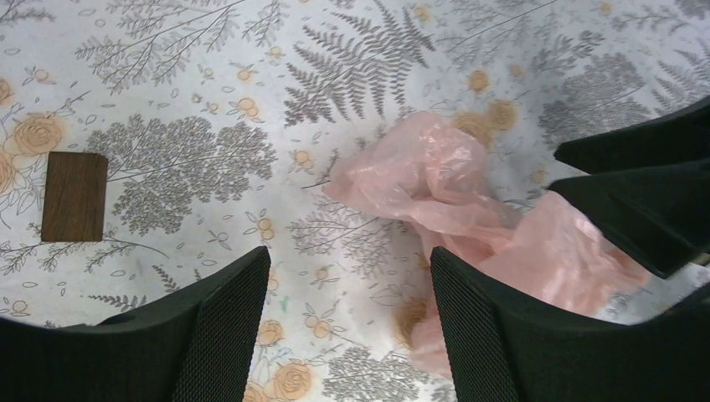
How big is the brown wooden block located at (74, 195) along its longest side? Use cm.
5.9
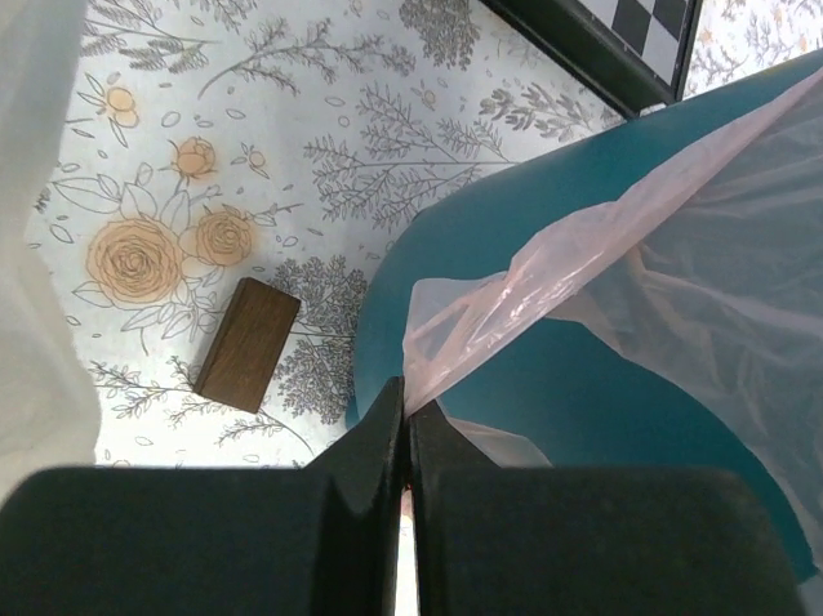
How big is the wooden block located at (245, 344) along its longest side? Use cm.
6.0
